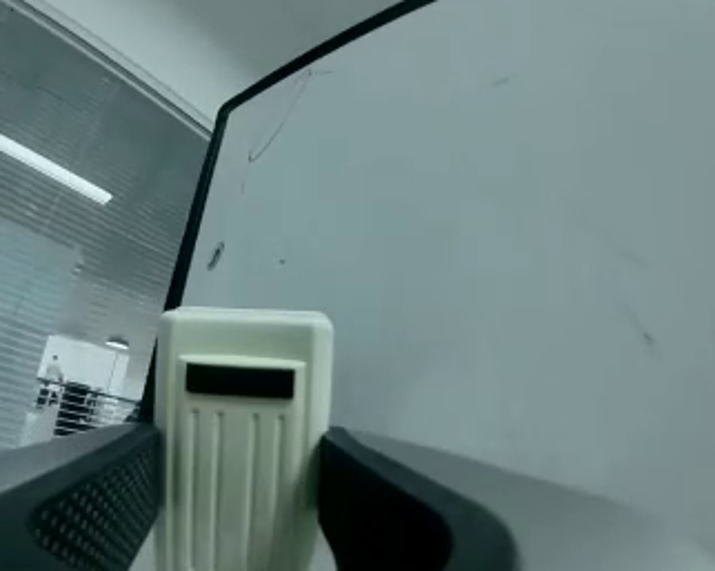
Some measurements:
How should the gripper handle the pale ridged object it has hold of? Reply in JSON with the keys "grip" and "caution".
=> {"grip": "keep a steady, moderate squeeze on its two sides", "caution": "avoid knocking it against the whiteboard"}
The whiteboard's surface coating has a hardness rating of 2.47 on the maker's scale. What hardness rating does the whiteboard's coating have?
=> 2.47 on the maker's scale
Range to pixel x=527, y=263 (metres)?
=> 0.151 metres
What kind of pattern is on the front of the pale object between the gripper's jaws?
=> Raised vertical ridges
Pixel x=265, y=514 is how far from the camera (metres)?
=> 0.096 metres
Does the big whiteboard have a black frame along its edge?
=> Yes, a black frame runs along the whiteboard's edge.
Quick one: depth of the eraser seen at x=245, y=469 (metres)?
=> 0.095 metres
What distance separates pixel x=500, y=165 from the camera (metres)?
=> 0.171 metres
